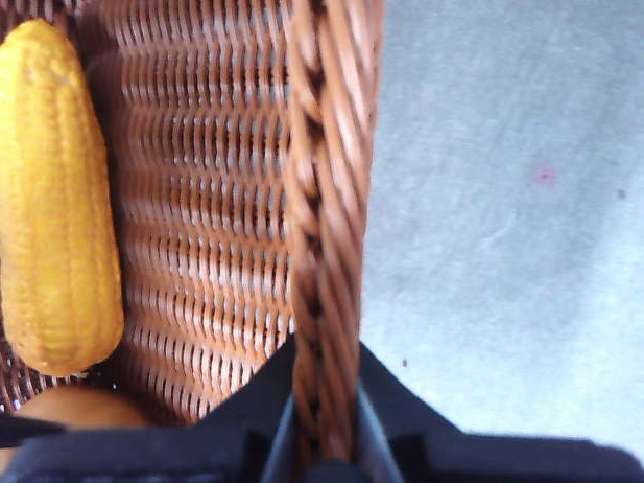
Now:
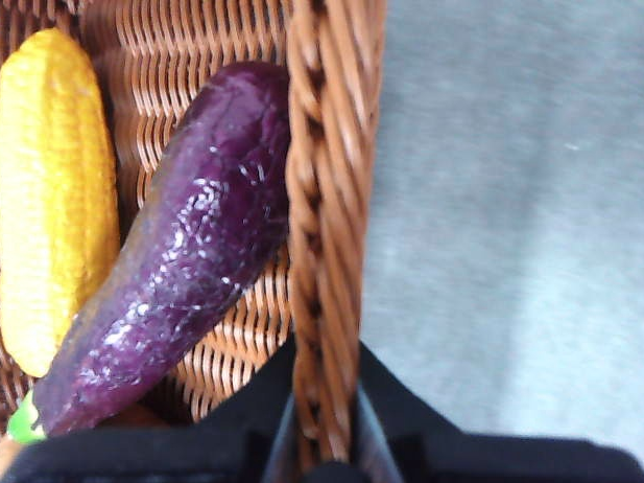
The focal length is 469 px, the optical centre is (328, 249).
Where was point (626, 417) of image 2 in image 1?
out of view
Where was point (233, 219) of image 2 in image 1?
moved
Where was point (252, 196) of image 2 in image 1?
moved
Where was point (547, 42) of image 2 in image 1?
out of view
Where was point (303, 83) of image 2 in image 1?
moved
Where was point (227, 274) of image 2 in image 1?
moved
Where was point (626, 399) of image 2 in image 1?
out of view
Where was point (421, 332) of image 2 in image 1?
[571, 103]
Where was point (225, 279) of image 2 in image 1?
moved
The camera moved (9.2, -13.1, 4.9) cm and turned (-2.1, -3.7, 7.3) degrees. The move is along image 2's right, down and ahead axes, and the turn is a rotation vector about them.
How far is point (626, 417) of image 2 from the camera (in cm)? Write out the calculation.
Match in image 1: out of view, so can't triangulate
Depth ~ 15.9 cm
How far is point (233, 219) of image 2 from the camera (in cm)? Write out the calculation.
Match in image 1: it moved, so can't triangulate
Depth ~ 11.5 cm
